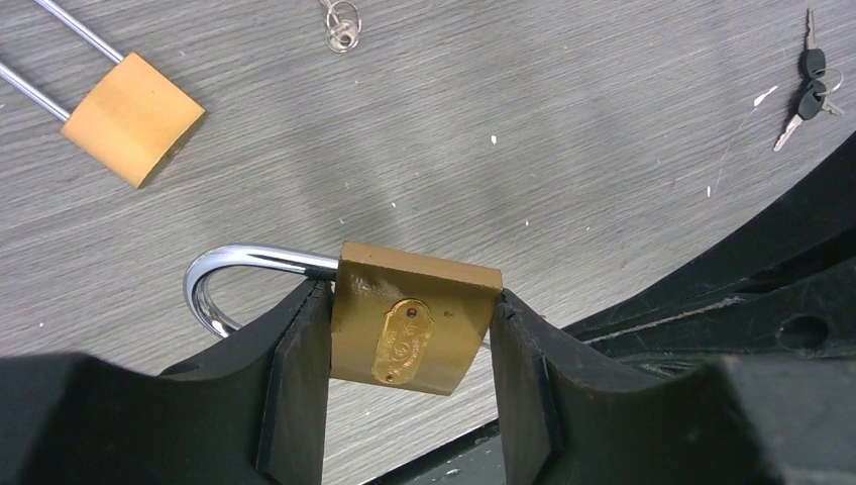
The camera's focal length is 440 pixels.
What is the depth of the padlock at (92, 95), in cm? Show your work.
Physical size ≈ 5.0 cm
Edge pixels: (63, 135), (122, 56)
Size in the image = √((122 - 63)² + (135 - 56)²) = 99 px
Depth = focal length × physical size / size in the image = 440 × 5.0 / 99 = 22.2 cm
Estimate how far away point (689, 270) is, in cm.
13.0
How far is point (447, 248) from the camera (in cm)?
29.4
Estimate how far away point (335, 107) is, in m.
0.265
